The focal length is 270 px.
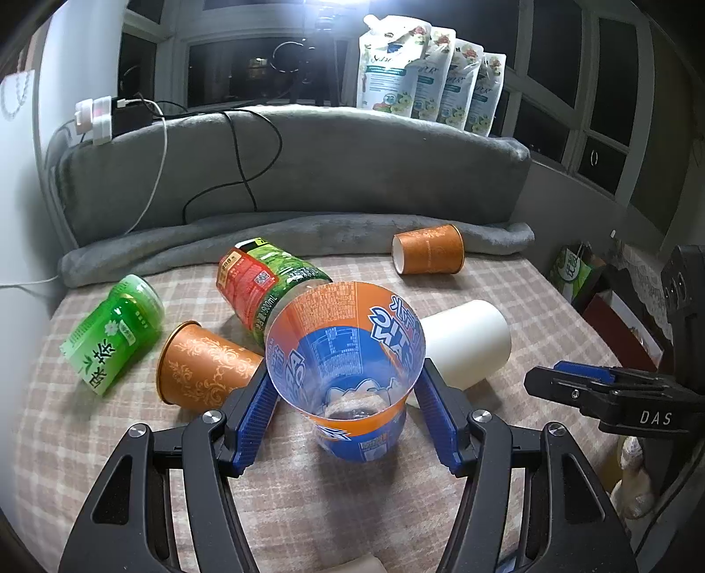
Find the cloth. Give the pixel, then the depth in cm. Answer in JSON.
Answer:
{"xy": [507, 273], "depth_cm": 40.4}

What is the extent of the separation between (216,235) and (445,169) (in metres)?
0.359

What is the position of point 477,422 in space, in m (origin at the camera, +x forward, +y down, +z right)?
(0.073, 0.041, 0.042)

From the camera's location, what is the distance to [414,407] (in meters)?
0.215

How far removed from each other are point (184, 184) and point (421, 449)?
0.406 meters

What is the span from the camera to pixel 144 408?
17.3cm

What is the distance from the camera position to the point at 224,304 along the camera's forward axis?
11.30 inches

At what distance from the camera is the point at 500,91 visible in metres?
0.387

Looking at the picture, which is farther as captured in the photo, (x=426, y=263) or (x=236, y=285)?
(x=426, y=263)

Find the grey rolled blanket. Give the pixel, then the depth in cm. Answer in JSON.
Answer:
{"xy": [309, 229], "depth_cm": 35.5}

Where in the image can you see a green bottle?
(110, 335)

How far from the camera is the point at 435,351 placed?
18.3cm

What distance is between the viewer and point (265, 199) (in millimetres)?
349

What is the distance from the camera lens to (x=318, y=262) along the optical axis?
0.367 m

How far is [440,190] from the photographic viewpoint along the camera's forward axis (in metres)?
0.407

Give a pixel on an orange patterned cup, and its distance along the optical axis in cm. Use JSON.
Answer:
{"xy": [203, 366], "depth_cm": 15.9}

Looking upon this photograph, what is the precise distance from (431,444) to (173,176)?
422mm

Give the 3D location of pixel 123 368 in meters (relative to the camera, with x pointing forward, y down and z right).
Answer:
(0.196, 0.076, -0.225)

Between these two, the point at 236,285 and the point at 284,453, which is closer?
the point at 284,453

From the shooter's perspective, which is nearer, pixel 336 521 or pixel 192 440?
pixel 192 440

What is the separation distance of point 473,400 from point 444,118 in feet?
1.677
